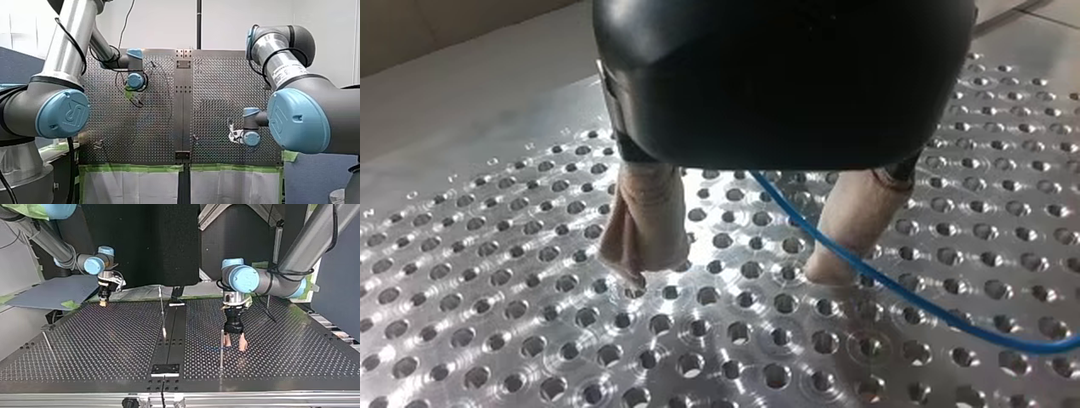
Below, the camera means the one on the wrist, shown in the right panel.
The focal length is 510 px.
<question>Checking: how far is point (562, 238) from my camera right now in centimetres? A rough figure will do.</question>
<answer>22 centimeters.</answer>
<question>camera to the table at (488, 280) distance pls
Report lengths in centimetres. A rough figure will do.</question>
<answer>21 centimeters.</answer>
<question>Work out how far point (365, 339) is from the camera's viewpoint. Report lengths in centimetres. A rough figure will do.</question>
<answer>19 centimeters.</answer>
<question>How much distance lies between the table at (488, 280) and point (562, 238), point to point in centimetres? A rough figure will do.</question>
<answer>3 centimeters.</answer>
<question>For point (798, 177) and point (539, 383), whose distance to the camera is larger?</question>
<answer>Point (798, 177).</answer>
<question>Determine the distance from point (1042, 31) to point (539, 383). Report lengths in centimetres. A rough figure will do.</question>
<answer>33 centimeters.</answer>
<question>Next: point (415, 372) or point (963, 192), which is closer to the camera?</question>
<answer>Point (415, 372).</answer>
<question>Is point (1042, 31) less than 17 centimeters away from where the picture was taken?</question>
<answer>No.</answer>
